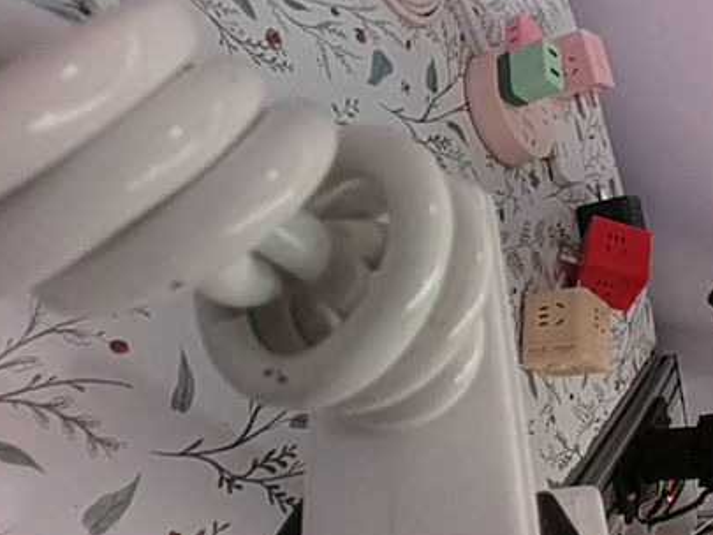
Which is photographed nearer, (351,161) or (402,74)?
(351,161)

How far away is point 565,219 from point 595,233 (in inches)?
2.46

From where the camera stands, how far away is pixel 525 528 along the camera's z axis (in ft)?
0.220

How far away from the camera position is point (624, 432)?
0.583 meters

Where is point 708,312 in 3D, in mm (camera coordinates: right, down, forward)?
(471, 69, 711)

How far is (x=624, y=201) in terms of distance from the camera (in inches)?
21.55

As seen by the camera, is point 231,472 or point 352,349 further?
point 231,472

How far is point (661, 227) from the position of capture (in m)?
0.735

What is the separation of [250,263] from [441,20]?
0.433 m

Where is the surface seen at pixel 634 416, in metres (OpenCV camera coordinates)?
(0.310, 0.174, 0.616)

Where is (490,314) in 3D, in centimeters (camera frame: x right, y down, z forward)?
(1.8, 0.6, 7.8)

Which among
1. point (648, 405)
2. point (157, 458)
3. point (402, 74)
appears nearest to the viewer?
point (157, 458)

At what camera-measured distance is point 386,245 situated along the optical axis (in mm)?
66

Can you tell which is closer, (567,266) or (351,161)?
(351,161)

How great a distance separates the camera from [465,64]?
46.0 centimetres

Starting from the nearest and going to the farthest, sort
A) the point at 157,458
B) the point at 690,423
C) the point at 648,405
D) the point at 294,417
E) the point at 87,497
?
the point at 87,497
the point at 157,458
the point at 294,417
the point at 648,405
the point at 690,423

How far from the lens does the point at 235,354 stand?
68 millimetres

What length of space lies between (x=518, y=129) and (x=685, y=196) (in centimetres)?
40.0

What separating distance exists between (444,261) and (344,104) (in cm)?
29.7

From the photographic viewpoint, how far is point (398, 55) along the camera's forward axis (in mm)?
393

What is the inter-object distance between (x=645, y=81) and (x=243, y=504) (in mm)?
718

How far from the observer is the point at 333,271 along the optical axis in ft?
0.224
